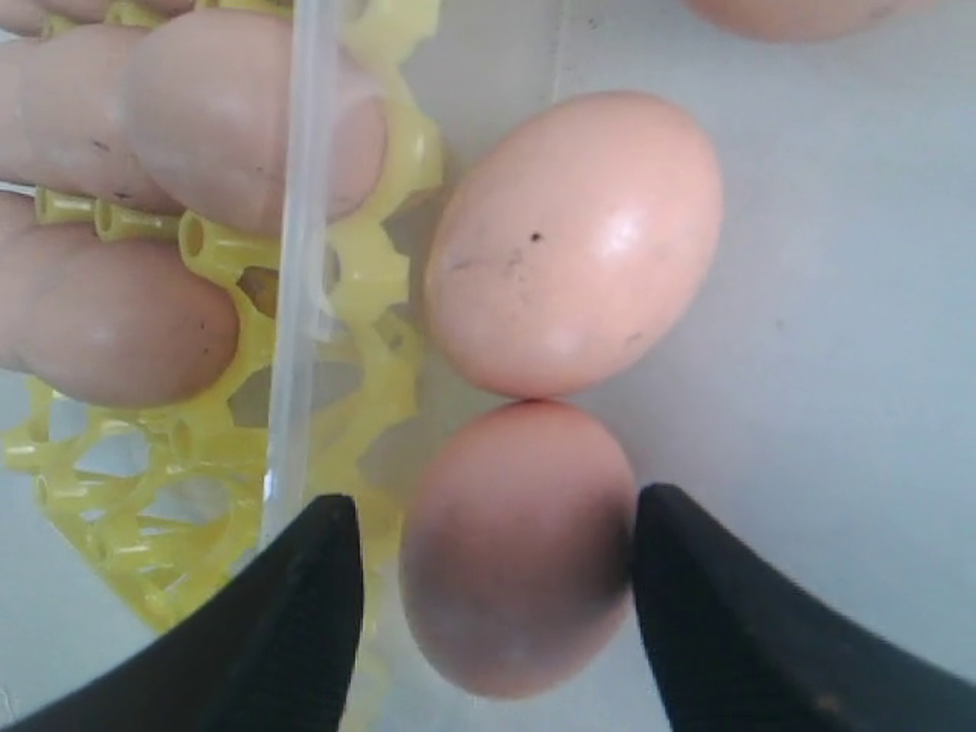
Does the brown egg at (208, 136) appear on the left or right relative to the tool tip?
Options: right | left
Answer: left
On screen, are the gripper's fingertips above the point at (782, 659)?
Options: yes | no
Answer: yes
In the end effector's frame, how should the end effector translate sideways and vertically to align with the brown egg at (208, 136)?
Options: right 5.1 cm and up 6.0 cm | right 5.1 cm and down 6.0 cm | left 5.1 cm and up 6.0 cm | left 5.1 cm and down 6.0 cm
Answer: left 5.1 cm and up 6.0 cm
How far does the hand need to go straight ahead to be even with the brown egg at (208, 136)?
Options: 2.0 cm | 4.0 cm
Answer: 4.0 cm
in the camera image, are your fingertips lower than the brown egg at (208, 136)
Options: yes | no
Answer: yes
